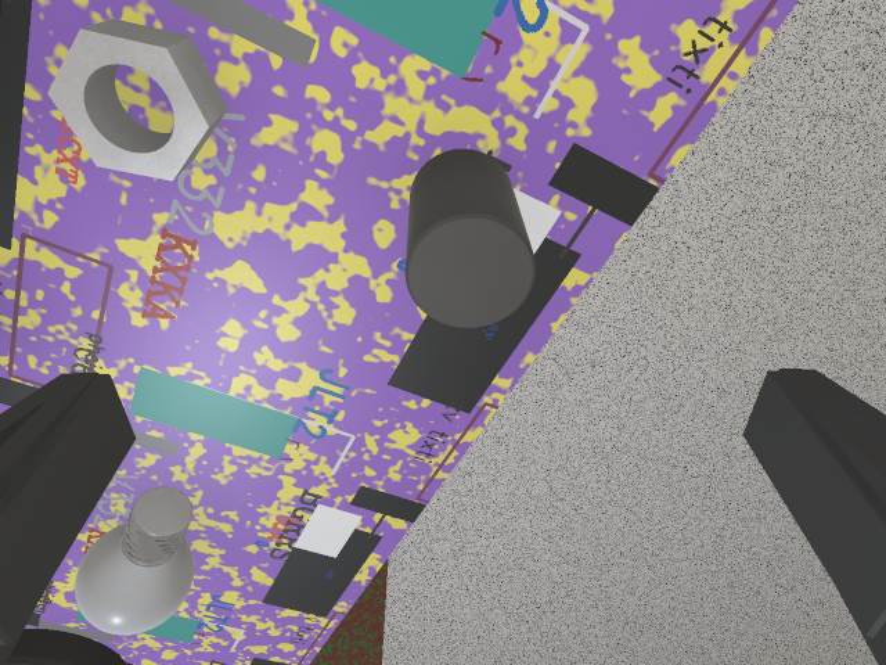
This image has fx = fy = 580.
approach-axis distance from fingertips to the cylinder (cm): 8.2
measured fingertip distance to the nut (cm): 16.0
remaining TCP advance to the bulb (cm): 9.9
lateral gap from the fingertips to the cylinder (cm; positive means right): 0.8
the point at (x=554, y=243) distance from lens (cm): 21.9
